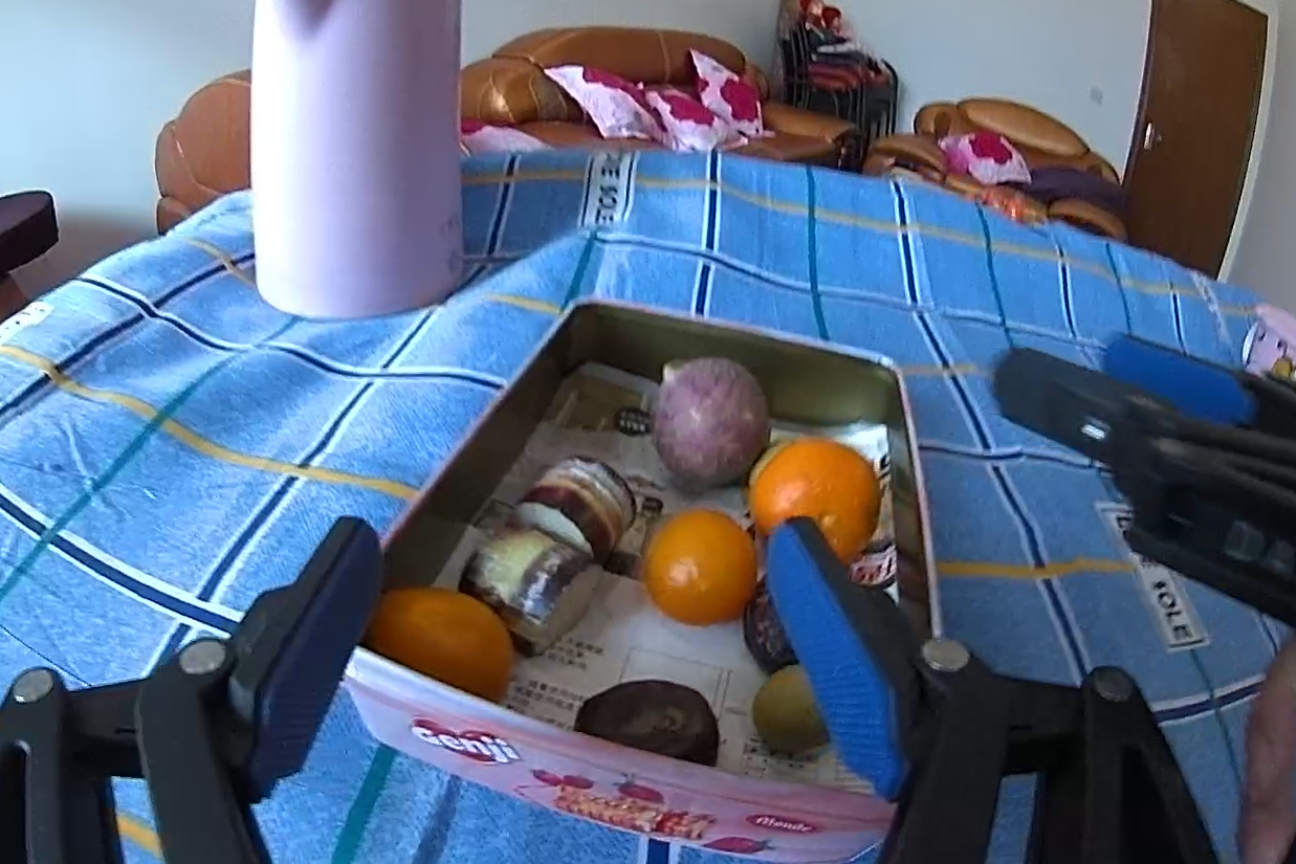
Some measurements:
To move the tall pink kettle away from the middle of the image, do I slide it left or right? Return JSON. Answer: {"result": "left"}
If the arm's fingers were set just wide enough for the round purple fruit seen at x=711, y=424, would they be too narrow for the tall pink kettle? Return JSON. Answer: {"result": "yes"}
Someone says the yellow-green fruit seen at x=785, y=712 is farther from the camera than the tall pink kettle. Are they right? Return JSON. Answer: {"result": "no"}
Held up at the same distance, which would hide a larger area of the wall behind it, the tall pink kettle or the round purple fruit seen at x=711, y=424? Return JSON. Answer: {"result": "the tall pink kettle"}
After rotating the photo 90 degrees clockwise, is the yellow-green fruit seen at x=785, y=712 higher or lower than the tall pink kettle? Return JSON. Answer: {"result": "lower"}
